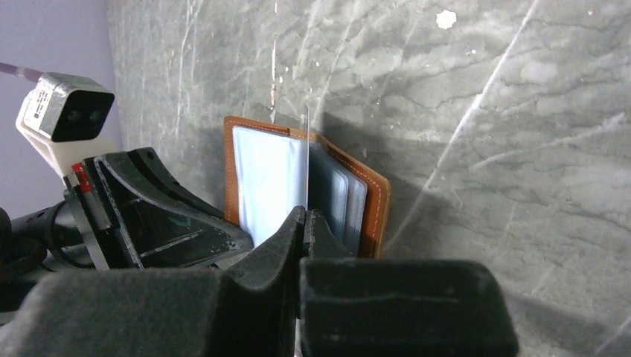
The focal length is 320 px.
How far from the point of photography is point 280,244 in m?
0.098

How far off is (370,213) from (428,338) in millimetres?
119

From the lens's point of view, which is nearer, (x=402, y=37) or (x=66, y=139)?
(x=402, y=37)

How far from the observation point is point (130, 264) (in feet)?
0.752

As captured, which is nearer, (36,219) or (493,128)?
(493,128)

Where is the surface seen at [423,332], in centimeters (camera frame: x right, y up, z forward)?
(0.9, -1.4, 2.9)

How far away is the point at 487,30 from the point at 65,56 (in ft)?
2.149

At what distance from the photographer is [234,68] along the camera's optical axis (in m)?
0.250

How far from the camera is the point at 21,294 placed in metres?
0.258

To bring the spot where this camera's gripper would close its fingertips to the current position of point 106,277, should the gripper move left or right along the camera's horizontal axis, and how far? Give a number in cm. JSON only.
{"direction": "left", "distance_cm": 1.7}

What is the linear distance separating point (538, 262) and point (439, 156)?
0.052m

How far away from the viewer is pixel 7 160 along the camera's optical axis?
515 mm

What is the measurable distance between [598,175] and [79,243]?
0.301m

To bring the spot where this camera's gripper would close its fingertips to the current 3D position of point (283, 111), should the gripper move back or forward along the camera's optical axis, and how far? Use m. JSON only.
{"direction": "forward", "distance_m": 0.061}

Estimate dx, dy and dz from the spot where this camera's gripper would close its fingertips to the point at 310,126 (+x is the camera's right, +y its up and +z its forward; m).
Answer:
(-0.001, 0.048, 0.043)

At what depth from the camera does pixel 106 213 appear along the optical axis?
222mm

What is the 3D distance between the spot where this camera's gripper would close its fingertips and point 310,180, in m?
0.036

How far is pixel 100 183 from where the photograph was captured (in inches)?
8.78

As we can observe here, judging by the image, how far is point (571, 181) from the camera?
102mm

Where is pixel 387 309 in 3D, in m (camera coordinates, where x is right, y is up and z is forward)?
(0.006, -0.013, 0.031)

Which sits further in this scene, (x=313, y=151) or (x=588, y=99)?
(x=313, y=151)

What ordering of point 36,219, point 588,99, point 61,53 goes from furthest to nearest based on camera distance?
point 61,53 > point 36,219 > point 588,99

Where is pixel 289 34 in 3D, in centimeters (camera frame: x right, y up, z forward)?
(-1.9, 8.6, 19.4)

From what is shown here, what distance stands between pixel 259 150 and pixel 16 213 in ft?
1.937

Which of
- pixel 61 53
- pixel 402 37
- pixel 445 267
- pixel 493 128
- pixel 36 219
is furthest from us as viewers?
pixel 61 53

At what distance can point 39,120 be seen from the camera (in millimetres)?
217

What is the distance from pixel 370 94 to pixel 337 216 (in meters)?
0.061
